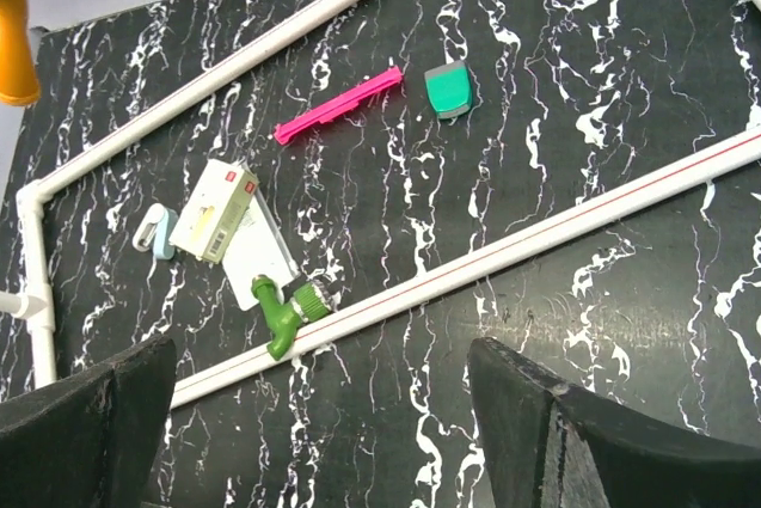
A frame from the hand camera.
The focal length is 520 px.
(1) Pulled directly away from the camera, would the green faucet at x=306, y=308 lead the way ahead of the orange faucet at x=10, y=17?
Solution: yes
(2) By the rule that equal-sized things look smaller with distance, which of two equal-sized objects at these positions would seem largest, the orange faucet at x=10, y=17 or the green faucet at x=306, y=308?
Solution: the orange faucet
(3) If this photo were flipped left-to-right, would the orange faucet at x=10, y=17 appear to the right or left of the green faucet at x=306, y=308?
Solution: right
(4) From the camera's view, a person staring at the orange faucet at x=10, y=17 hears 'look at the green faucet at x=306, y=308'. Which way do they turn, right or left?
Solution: right
